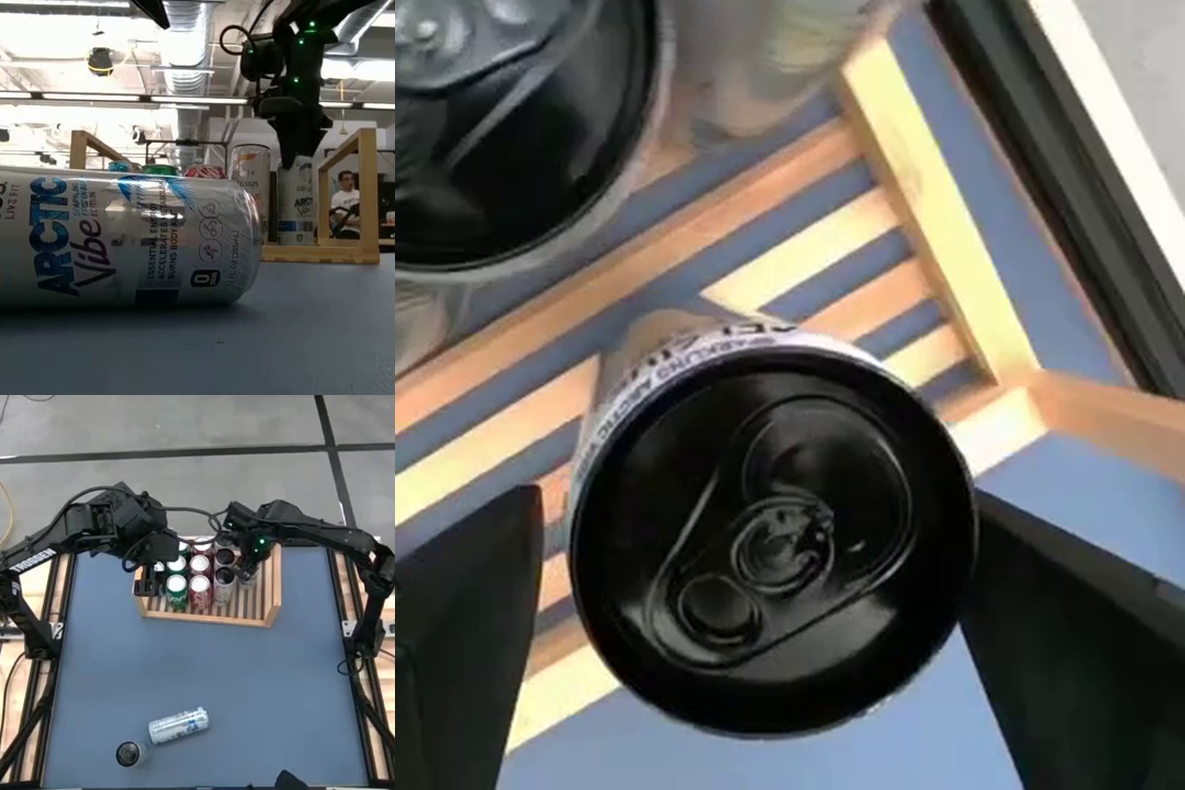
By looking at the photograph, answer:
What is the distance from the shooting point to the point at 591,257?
223mm

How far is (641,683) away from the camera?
3.49 inches

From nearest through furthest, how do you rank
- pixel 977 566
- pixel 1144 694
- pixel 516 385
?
pixel 1144 694, pixel 977 566, pixel 516 385

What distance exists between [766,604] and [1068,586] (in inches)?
1.41

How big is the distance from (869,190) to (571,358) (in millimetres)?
112

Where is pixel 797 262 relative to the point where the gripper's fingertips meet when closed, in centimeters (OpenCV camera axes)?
(0.8, -6.3, 12.9)

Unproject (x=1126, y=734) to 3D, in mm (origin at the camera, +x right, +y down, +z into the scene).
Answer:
(32, 33, 73)

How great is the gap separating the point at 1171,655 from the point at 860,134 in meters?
0.196

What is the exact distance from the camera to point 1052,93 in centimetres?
24.0

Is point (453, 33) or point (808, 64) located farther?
point (808, 64)

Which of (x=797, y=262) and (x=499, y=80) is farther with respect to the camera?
(x=797, y=262)

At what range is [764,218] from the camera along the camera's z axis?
23.3cm

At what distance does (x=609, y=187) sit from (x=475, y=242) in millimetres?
17

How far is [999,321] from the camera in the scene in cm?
24.2

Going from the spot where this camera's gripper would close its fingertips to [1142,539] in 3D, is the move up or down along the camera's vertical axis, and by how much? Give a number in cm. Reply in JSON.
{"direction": "down", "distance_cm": 3.5}

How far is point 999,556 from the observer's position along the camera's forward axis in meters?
0.093

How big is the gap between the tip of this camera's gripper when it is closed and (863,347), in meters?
0.146

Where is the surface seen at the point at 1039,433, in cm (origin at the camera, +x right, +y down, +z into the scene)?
(7.8, 1.2, 23.9)

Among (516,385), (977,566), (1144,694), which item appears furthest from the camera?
(516,385)

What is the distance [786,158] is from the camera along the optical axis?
9.10 inches

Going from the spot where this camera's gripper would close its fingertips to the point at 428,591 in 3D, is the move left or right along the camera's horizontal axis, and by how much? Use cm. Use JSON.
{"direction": "left", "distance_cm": 3.0}

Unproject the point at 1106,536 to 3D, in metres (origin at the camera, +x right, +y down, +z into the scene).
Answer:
(0.116, 0.053, 0.284)

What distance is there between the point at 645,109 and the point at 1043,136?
0.196 meters

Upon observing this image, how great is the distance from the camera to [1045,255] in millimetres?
257

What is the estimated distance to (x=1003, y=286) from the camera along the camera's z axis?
0.257 meters

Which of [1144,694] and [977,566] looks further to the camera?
[977,566]

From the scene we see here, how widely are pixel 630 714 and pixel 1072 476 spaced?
182mm
